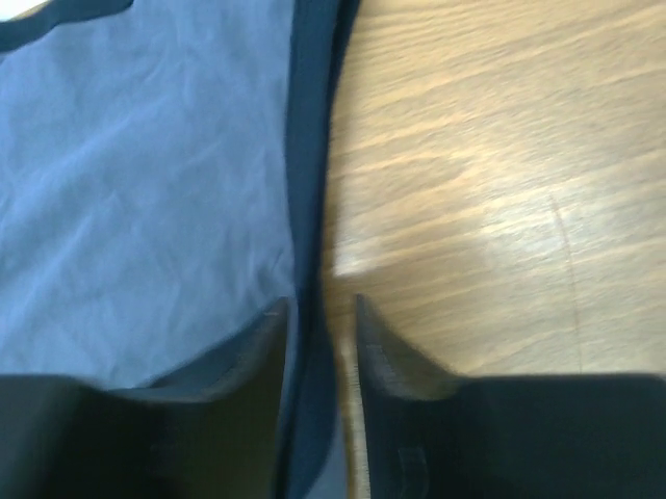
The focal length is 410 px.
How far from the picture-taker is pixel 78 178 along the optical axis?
0.656ft

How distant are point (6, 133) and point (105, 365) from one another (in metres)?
0.13

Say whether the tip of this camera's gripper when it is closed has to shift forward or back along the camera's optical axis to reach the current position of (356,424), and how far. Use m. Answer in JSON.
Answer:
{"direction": "forward", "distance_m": 0.023}

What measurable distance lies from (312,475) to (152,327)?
0.327ft

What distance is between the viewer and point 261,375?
0.292ft

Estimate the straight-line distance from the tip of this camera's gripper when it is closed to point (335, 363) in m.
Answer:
0.04

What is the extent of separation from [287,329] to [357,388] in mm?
55

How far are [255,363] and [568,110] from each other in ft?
0.47

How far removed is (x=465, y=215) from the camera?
159 millimetres

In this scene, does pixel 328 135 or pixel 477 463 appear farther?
pixel 328 135

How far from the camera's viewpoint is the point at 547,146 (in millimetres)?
152

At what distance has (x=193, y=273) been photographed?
7.41 inches

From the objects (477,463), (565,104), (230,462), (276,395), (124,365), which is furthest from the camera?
(124,365)

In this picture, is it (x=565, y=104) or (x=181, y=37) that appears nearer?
(x=565, y=104)

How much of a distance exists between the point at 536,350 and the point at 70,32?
0.25 meters

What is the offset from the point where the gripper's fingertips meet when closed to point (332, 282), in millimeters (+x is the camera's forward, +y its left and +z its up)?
(24, -4, 7)

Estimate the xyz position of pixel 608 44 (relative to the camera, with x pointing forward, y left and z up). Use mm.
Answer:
(146, -98, 75)

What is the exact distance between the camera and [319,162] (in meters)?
0.17

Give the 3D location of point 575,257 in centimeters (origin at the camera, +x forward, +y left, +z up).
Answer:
(15.1, -8.9, -0.2)

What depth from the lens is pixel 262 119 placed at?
0.17 m

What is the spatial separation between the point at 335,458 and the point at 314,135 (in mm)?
134

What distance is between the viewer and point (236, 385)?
7.1cm

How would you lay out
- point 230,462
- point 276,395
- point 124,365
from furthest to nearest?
point 124,365 → point 276,395 → point 230,462

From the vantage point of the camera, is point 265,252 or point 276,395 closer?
point 276,395

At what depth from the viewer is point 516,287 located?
15.6 centimetres

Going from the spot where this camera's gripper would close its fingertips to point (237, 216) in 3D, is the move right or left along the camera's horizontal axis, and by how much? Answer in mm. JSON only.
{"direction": "left", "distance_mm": 37}

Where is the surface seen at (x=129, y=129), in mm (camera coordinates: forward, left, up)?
(191, 96, 58)
